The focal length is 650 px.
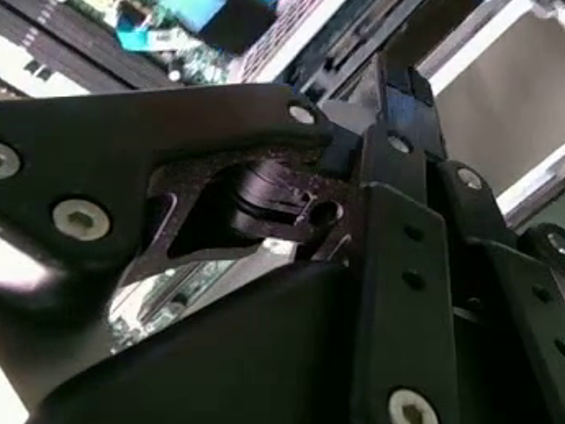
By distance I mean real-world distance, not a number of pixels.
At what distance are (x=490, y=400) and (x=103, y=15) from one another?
11.53 inches

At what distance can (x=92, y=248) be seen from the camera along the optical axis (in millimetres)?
71

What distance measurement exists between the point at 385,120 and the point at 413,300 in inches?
2.22

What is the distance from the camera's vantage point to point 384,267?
3.31 inches

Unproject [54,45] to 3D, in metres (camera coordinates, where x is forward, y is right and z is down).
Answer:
(0.332, -0.115, -0.085)

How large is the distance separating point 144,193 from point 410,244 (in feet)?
0.12

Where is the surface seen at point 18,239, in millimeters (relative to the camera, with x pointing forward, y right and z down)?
(68, -26, 3)

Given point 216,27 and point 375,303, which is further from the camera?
point 216,27

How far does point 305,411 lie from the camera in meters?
0.07

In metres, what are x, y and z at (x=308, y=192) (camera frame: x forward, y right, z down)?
(0.115, 0.005, -0.004)

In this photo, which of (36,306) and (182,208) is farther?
(182,208)

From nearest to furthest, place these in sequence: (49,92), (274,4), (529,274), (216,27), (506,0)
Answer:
(529,274)
(216,27)
(506,0)
(274,4)
(49,92)

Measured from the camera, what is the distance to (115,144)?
0.282 feet

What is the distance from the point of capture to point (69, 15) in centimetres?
32.1

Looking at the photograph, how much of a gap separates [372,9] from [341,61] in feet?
0.06

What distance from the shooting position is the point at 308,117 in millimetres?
116

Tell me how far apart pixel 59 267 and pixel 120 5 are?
0.27m

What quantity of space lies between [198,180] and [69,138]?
0.02 metres

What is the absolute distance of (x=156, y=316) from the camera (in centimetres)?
45.8

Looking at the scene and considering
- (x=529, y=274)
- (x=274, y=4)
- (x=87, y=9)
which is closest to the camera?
(x=529, y=274)

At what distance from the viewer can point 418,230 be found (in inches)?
3.74

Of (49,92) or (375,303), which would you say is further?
(49,92)

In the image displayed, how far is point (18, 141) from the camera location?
79 millimetres
